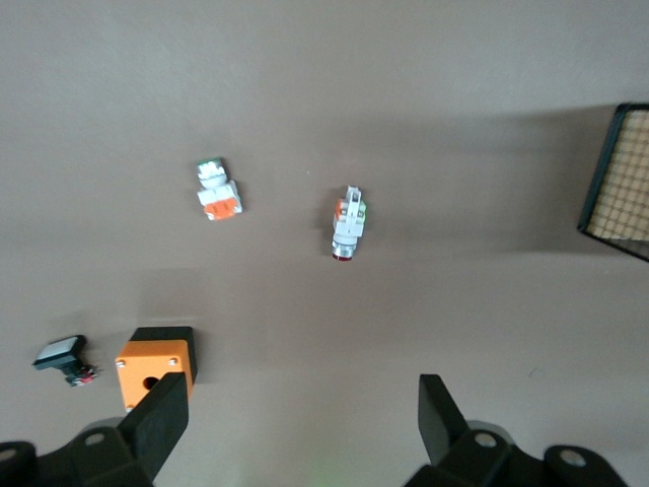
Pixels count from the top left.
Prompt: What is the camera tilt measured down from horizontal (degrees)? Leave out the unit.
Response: 70

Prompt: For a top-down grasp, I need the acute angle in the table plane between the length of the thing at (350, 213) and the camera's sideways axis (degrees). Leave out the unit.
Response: 80

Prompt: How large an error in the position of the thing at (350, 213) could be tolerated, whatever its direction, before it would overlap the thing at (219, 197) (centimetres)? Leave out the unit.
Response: 10

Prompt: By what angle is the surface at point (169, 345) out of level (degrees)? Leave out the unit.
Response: 87

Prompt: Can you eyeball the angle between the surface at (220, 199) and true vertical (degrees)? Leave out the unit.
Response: 87

